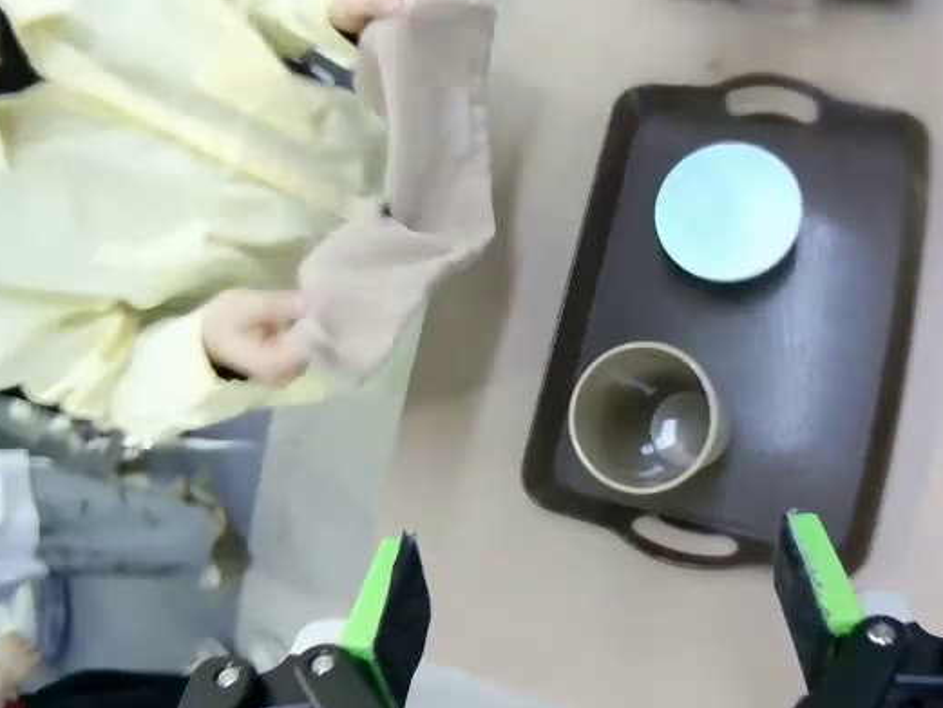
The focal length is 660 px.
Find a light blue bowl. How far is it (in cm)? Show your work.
Pixel: (730, 205)
Edges: (656, 211), (802, 211)
Apparent size = 802 - 656 = 146 px
True size: about 11.5 cm
Distance = focal length * true size / apparent size = 660 * 11.5 / 146 = 52.0 cm
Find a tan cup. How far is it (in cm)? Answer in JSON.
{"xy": [645, 417], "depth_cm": 50.5}
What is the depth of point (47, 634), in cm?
198.1
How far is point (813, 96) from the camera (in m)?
0.531
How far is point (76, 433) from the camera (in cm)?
183.6
